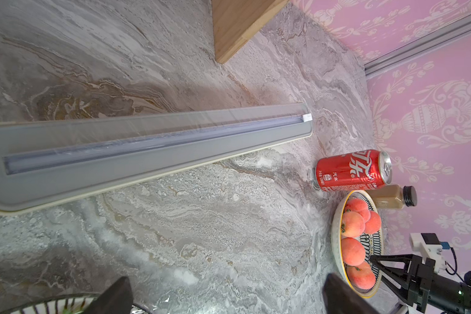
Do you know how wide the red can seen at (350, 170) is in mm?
61 millimetres

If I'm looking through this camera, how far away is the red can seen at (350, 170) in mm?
360 millimetres

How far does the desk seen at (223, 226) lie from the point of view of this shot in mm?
275 millimetres

